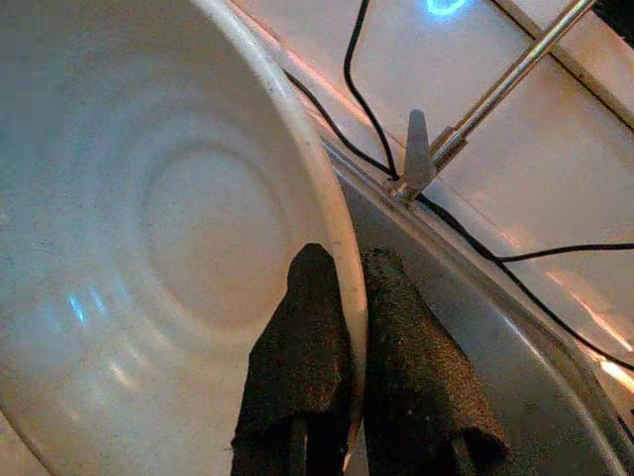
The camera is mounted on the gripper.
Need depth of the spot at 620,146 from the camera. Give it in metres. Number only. 0.410
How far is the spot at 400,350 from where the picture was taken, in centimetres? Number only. 6.2
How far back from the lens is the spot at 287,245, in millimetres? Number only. 113
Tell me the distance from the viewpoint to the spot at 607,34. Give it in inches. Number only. 14.0
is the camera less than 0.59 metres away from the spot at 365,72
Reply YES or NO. YES.
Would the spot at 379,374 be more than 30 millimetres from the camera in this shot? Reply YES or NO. YES.
